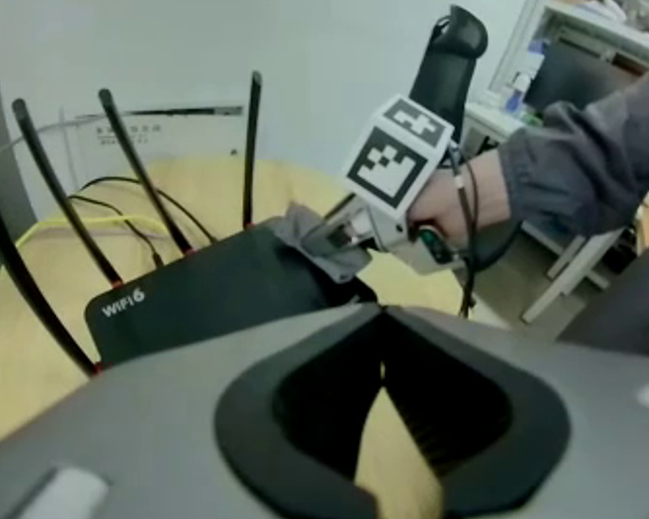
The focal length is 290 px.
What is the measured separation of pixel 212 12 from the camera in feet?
1.14

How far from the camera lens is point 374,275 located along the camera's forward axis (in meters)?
0.40

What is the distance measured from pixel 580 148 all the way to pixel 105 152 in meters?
0.62

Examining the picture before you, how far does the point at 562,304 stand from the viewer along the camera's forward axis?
142.9 centimetres

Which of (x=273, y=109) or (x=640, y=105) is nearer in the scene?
(x=640, y=105)

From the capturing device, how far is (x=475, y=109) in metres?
1.13

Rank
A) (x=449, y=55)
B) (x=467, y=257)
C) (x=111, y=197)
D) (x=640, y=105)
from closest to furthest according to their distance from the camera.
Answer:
(x=640, y=105) < (x=467, y=257) < (x=111, y=197) < (x=449, y=55)

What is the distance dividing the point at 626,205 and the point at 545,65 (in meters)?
1.42

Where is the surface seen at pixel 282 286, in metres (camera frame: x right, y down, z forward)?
(-0.043, 0.028, 0.314)

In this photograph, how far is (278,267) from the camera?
329mm

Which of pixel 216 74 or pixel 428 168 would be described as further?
pixel 216 74

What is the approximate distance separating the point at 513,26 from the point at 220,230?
1.67m

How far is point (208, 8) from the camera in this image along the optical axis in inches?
13.38

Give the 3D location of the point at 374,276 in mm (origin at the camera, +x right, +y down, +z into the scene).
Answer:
(65, 25, 398)

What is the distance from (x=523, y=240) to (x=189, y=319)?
2.17m

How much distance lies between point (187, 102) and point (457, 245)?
47.4cm

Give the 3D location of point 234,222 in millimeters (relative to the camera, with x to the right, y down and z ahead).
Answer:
(-129, -49, 418)

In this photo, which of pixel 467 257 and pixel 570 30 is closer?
pixel 467 257

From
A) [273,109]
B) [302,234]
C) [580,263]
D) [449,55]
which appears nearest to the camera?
[302,234]

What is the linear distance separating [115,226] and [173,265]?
142 millimetres

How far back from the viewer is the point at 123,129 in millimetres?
194

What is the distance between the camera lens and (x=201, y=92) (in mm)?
440

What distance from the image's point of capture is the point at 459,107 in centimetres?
98.3
